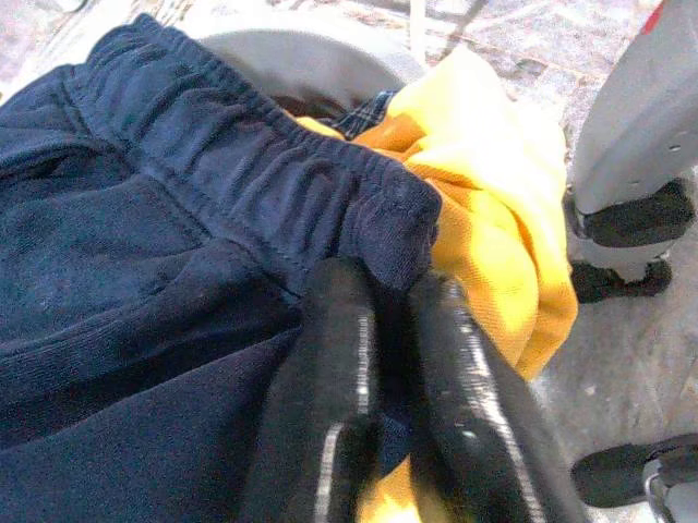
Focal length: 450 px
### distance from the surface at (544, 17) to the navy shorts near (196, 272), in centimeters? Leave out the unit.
103.6

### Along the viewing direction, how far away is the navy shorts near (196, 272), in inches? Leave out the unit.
4.2

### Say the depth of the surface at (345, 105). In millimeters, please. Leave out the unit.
312

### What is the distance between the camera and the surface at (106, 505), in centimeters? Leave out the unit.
7.8

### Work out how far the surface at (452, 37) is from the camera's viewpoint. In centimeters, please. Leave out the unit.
94.5

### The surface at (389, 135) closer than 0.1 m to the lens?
no

